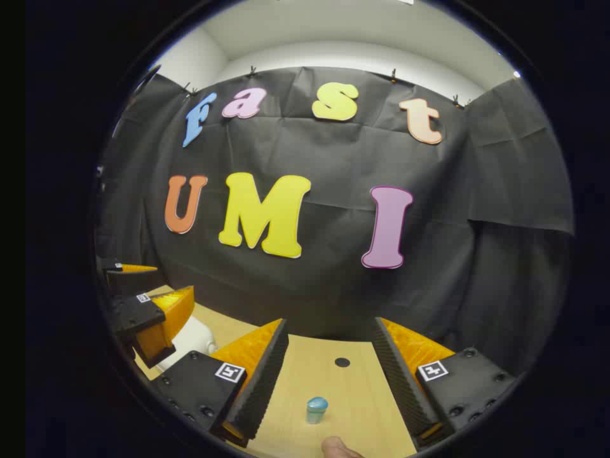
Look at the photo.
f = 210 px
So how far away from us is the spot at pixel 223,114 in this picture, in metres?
0.821
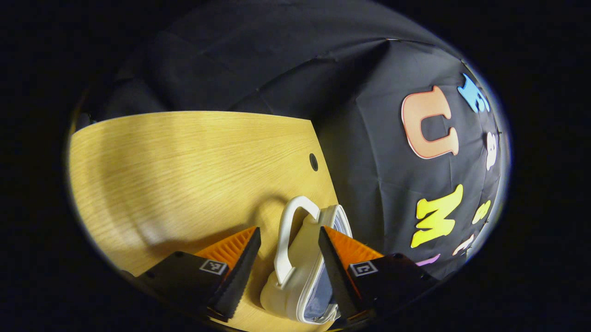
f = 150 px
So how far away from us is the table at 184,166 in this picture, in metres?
0.095
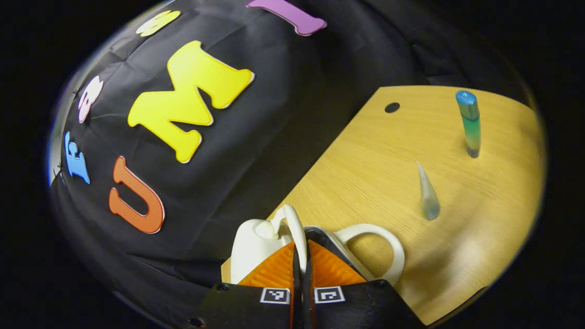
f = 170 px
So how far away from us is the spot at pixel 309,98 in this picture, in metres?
0.437
